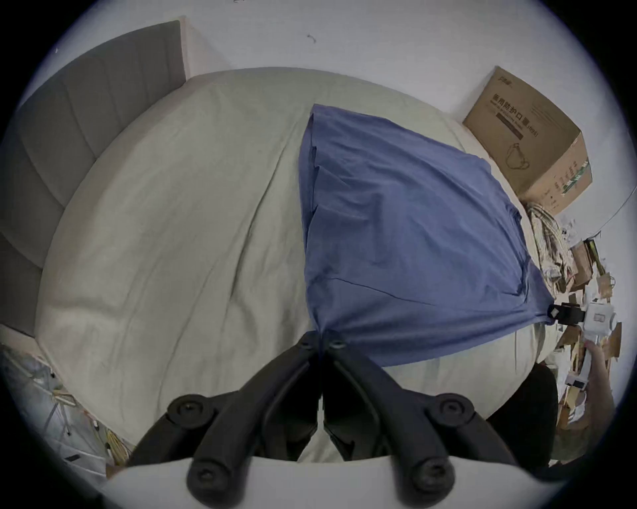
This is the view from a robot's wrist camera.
Tell me which of the surface at (366, 343) and the surface at (368, 249) sits nearer to the lens.
Answer:
surface at (366, 343)
Tell me which of the surface at (370, 251) and the surface at (217, 116) sits nearer to the lens.
Answer:
surface at (370, 251)
Tell me which of the surface at (282, 366) and the surface at (191, 222) sits nearer to the lens.
Answer:
surface at (282, 366)
Find the real distance, not the image one, between the surface at (191, 222) and the surface at (368, 249). [millimetres] Just the number.
Answer:
217
Does the gap between the lens and the surface at (213, 116) exceed 490 mm? (Y/N)
Answer:
N
If you stretched a string from the surface at (370, 251) straight to the surface at (217, 116), how long would it be, in millimetres? Just the number.
Answer:
419
